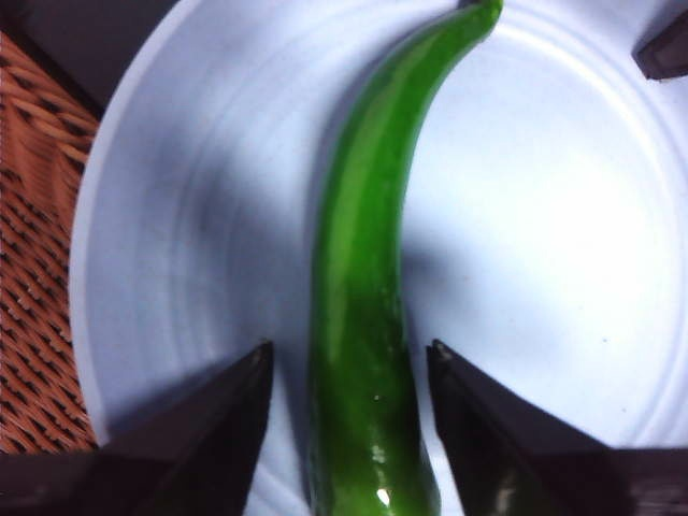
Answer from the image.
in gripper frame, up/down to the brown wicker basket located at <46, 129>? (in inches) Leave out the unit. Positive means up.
2.2
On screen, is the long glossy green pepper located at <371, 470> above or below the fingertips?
below
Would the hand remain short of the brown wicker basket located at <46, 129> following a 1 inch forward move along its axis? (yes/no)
yes
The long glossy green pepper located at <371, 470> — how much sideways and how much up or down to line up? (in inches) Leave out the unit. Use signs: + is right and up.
(0.2, -0.4)
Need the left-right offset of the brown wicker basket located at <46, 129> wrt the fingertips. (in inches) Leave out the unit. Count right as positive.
-3.8
